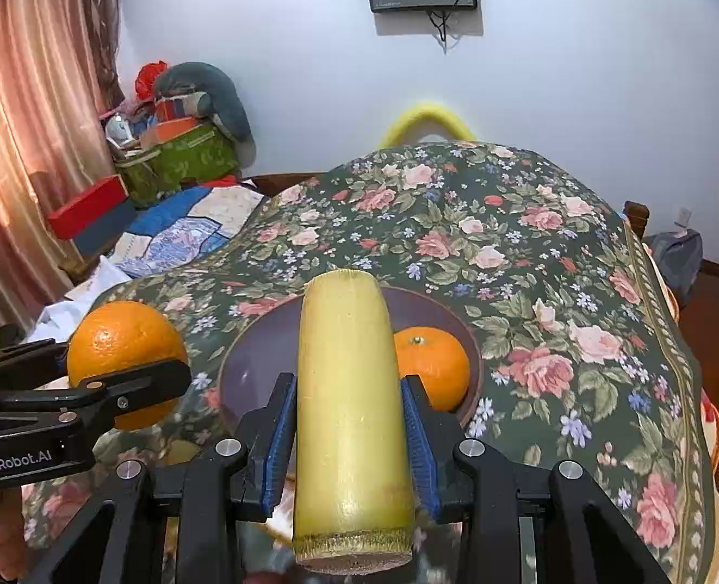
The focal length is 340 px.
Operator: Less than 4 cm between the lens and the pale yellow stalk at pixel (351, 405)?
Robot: no
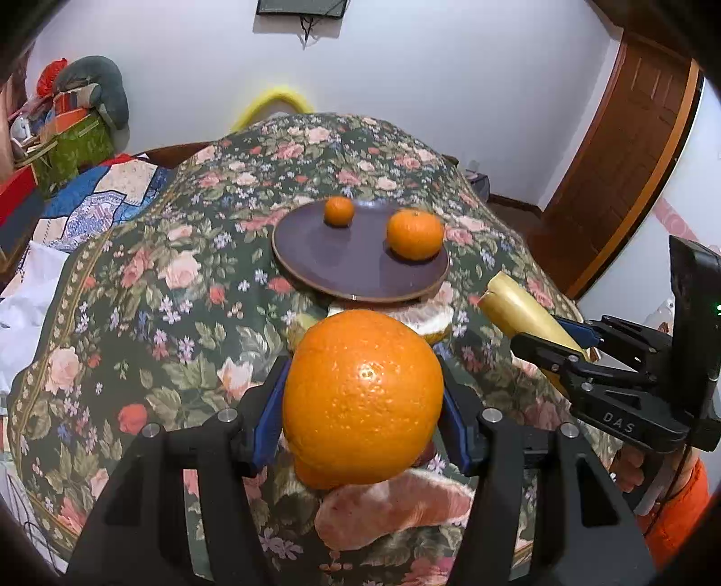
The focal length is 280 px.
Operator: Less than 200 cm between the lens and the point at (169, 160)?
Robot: yes
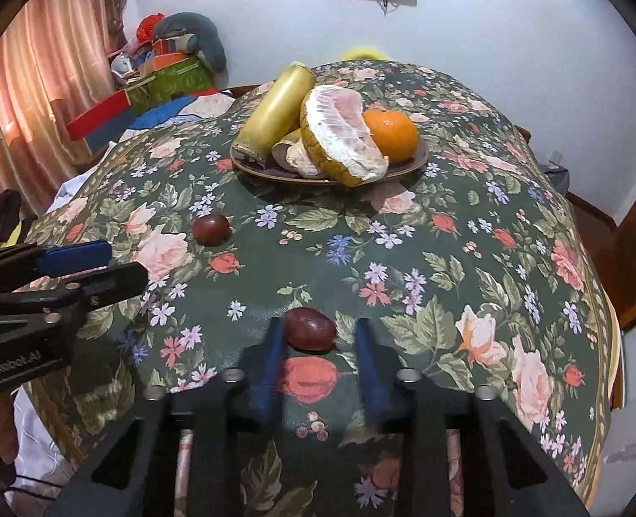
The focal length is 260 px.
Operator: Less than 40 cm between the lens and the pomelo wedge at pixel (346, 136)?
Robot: yes
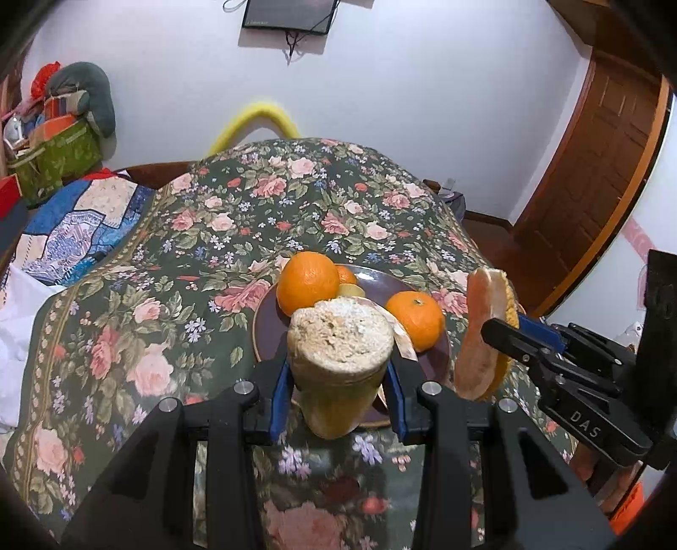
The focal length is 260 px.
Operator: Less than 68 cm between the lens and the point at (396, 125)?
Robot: no
